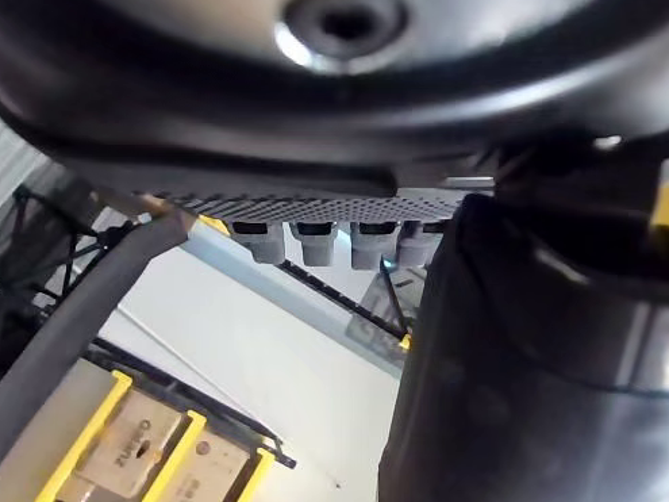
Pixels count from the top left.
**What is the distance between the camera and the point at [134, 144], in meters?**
~0.058 meters

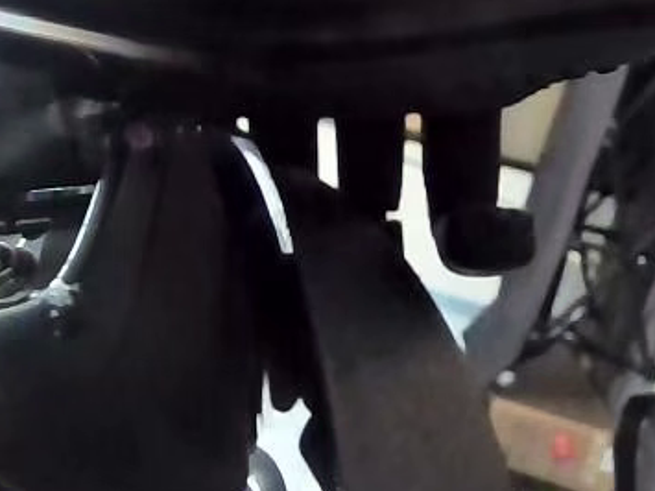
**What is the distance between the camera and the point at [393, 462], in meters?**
~0.067 meters

